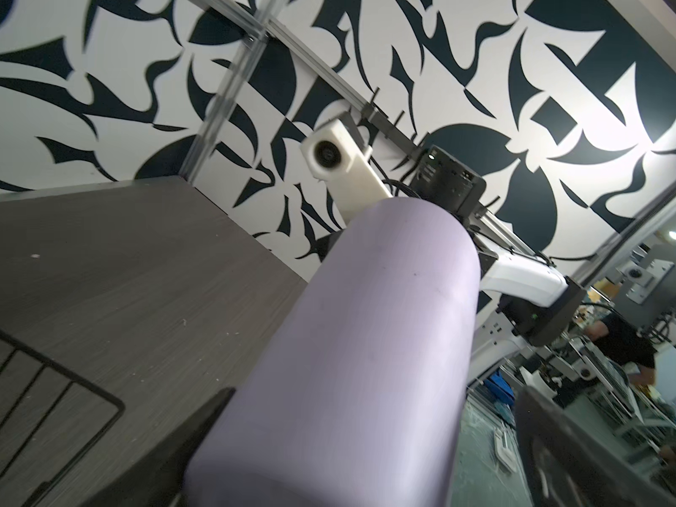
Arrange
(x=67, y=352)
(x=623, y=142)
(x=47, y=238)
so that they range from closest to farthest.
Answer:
(x=67, y=352), (x=47, y=238), (x=623, y=142)

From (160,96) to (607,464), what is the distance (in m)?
0.834

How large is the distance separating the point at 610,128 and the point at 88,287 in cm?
105.4

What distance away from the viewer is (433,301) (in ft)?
0.311

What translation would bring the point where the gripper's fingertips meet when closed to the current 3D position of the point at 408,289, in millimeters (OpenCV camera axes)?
(12, -36, -1)

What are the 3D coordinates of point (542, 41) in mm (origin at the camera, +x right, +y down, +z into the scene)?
(454, -443, 562)

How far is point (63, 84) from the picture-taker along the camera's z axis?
1.654ft

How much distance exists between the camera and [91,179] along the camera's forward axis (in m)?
0.662

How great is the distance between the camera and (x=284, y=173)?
0.842 m

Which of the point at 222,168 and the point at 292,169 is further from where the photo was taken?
the point at 222,168

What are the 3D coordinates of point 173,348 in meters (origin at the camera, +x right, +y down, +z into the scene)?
(-0.255, 0.139, 0.486)

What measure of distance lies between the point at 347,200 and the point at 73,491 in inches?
15.37

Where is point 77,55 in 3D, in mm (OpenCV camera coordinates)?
(-408, -294, 492)

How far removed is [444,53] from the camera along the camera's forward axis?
0.628 metres

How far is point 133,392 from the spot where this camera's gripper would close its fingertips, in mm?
440

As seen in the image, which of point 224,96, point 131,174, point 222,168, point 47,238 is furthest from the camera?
point 222,168

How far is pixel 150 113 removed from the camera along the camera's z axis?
0.671 metres

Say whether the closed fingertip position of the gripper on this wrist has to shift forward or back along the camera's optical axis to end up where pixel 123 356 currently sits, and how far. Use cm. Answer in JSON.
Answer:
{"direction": "forward", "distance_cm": 34.4}

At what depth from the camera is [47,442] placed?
0.340 meters

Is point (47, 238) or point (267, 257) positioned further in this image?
point (267, 257)

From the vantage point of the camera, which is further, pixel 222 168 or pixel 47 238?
pixel 222 168

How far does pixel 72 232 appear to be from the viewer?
534 mm

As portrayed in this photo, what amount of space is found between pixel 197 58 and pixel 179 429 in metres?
0.791

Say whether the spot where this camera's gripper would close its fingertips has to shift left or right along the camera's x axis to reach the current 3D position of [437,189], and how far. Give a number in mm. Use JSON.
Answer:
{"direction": "right", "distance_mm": 84}

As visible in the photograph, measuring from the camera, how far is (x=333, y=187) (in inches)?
8.50

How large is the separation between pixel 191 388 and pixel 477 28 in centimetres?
86.6

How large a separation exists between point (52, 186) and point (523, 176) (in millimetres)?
1006
